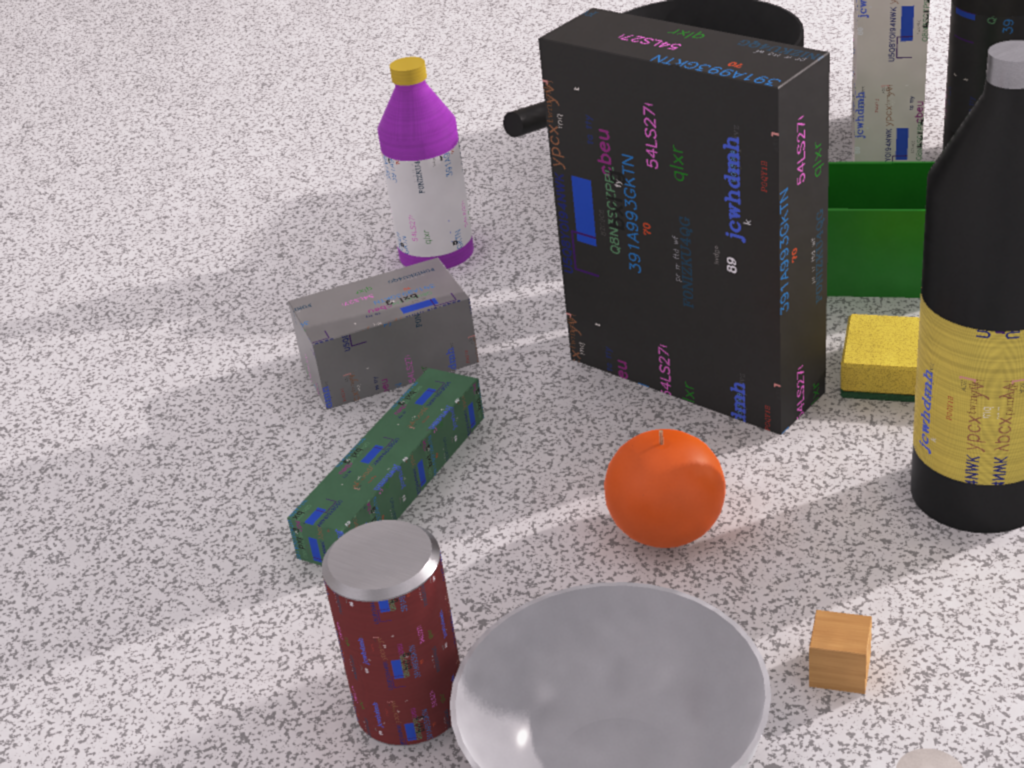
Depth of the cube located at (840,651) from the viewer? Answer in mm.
850
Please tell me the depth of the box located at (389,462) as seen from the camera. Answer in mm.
1034
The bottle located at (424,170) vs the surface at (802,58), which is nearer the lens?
surface at (802,58)
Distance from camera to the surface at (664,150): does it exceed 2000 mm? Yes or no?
No
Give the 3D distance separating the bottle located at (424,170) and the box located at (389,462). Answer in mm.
331
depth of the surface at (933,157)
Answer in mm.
1398
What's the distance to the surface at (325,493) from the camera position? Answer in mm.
1013
